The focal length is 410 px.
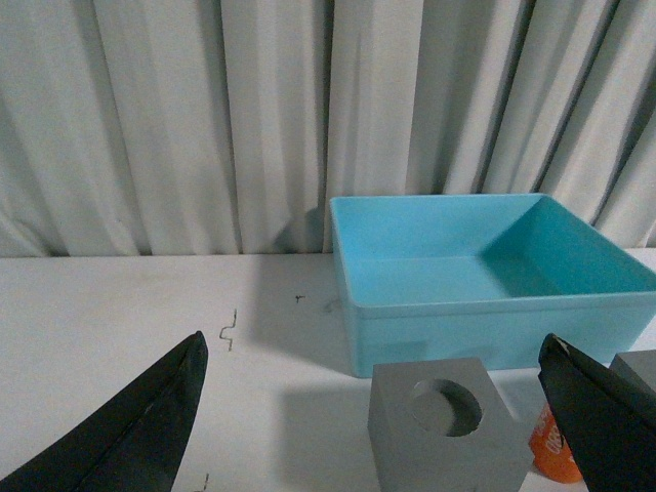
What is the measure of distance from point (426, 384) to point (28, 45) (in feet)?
1.798

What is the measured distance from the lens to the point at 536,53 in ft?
1.609

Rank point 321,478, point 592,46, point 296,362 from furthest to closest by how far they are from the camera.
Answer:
point 592,46 → point 296,362 → point 321,478

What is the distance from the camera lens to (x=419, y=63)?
1.629 feet

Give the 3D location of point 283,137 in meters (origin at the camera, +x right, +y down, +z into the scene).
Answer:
(-0.057, -0.146, 0.523)

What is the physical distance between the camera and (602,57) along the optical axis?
0.503 m

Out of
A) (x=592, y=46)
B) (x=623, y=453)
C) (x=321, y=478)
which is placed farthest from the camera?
(x=592, y=46)

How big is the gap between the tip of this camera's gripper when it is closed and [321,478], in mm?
282

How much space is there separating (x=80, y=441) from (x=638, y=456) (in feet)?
0.314

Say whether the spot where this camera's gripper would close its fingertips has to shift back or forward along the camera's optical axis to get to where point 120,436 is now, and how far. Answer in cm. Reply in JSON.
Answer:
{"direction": "back", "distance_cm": 3.5}

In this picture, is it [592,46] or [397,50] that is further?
[592,46]

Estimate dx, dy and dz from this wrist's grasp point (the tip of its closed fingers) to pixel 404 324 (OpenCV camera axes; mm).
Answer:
(61, 45, 272)

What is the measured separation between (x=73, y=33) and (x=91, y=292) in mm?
316

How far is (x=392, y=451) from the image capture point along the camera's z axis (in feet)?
0.916

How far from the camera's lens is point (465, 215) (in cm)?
57.9

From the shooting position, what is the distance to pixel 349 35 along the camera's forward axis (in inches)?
17.88

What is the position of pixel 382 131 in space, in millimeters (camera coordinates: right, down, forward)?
(70, -153, 518)

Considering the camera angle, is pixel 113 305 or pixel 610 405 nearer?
pixel 610 405

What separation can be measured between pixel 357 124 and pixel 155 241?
34.1 centimetres

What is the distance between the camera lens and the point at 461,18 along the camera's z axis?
47.9cm

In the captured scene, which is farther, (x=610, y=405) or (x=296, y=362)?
(x=296, y=362)

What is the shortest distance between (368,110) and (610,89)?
1.016 feet

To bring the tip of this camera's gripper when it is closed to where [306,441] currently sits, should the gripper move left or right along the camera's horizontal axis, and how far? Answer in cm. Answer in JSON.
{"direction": "left", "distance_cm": 2.7}

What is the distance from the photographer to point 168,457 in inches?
3.23

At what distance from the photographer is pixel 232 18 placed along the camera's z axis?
1.462 feet

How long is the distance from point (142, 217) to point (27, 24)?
25.2 cm

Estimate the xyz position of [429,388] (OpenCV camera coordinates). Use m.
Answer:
(0.080, 0.107, 0.318)
